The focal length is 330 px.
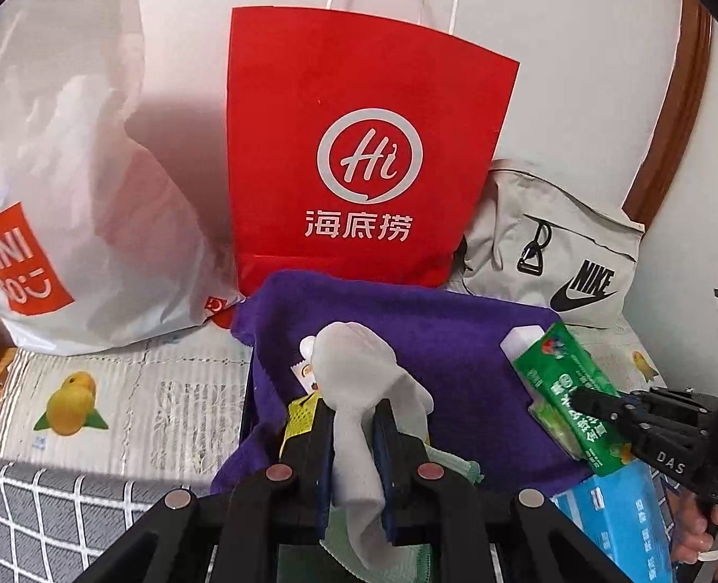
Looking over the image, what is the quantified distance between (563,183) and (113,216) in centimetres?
43.4

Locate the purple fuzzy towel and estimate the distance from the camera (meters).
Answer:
(410, 322), 0.328 meters

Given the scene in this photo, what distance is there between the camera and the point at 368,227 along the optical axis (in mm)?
292

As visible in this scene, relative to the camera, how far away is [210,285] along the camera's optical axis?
29.6 centimetres

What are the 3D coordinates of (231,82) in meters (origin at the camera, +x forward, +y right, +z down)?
(0.188, -0.089, -0.153)

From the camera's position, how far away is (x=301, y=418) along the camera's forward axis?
20.5 centimetres

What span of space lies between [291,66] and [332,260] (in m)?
0.181

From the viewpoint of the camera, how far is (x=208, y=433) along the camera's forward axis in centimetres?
21.3

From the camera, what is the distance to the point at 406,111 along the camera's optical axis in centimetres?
22.5

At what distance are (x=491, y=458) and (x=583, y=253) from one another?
0.892 ft

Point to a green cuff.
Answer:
(413, 575)

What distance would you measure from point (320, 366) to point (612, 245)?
1.464ft

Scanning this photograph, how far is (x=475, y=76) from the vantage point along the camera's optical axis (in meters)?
0.210

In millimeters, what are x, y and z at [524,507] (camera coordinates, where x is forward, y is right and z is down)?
(57, 39, 49)

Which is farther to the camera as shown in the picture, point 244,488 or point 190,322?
point 190,322

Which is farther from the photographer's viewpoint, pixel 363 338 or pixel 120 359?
pixel 120 359

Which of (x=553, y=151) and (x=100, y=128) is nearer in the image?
(x=100, y=128)

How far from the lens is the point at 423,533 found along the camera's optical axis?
0.197ft

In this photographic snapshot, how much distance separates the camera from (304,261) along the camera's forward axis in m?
0.308
